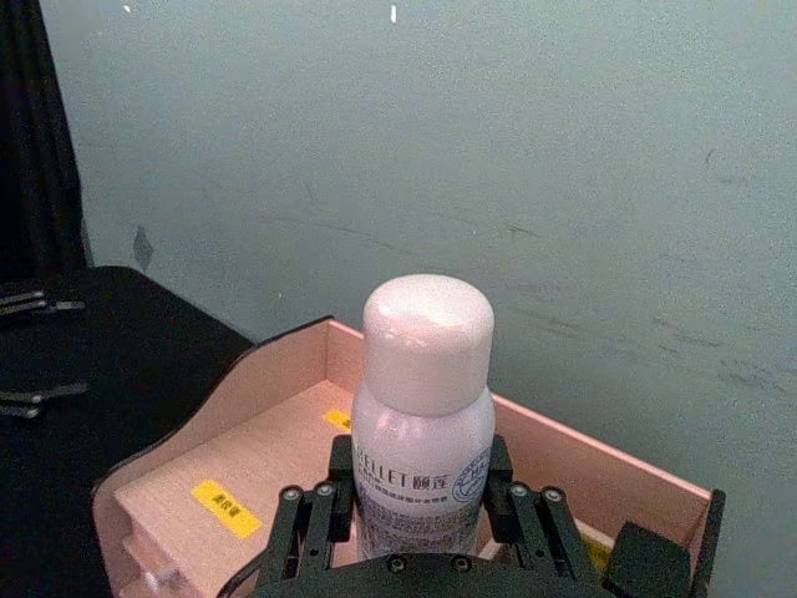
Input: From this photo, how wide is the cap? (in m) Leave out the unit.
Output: 0.031
